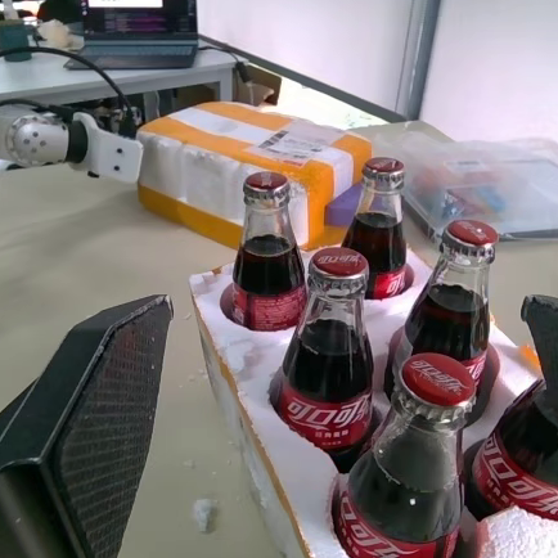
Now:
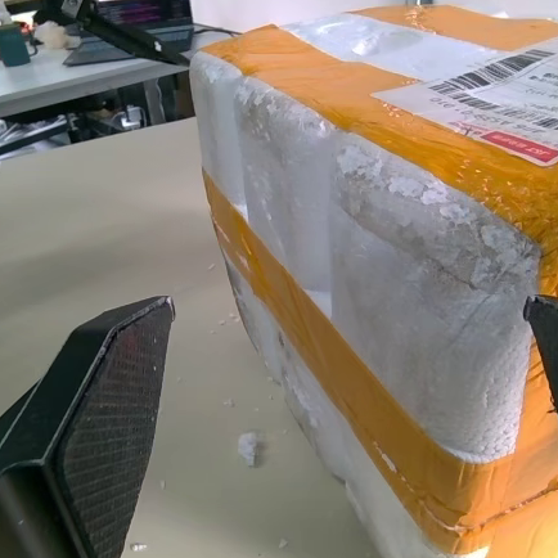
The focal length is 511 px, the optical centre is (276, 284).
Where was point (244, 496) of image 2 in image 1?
out of view
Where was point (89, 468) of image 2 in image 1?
on the gripper
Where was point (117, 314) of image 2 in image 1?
on the gripper
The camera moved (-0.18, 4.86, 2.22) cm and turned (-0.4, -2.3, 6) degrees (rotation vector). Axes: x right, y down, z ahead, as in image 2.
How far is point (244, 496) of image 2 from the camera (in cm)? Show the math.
Match in image 1: out of view, so can't triangulate
Estimated depth ≈ 27.2 cm
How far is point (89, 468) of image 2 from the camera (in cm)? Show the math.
Match in image 1: it moves with the camera, so can't triangulate
Estimated depth ≈ 6.4 cm
